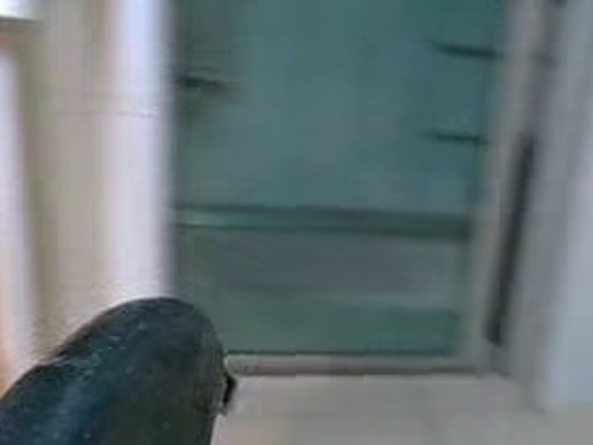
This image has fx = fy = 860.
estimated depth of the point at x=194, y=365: 9.4 cm
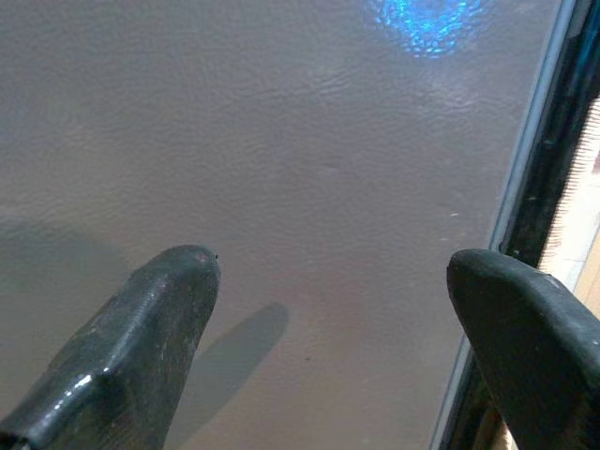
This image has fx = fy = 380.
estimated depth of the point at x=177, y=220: 15.7 cm
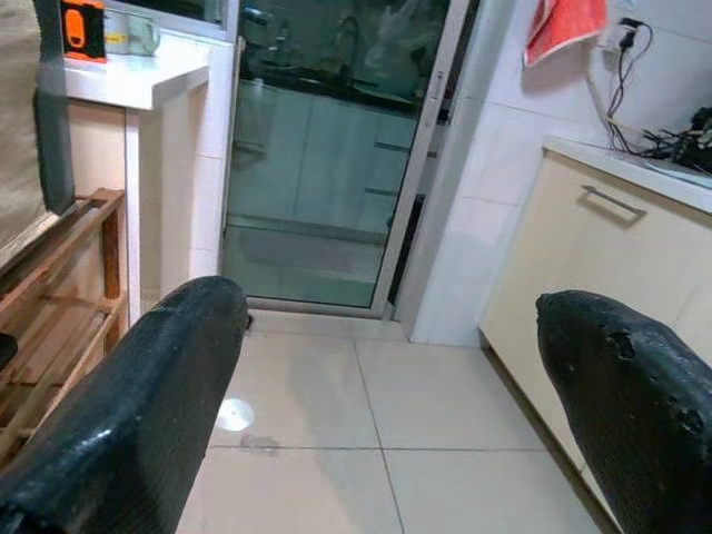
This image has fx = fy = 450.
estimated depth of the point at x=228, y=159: 113.9 cm
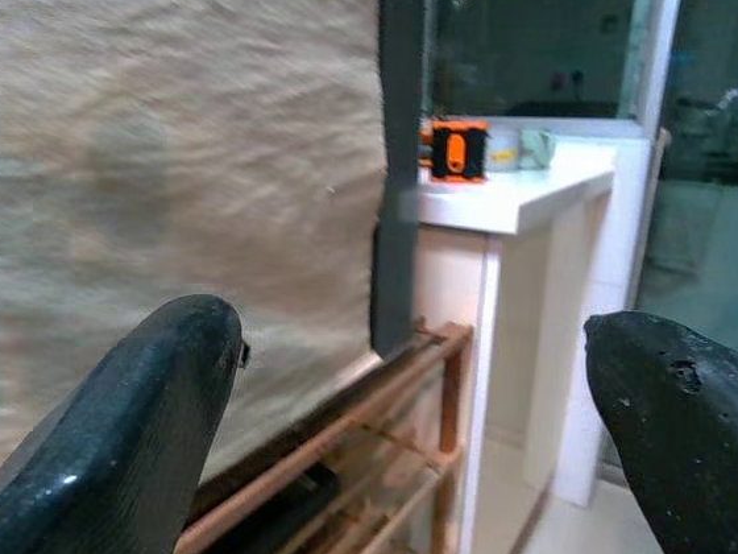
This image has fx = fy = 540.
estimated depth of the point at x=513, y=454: 82.0 cm
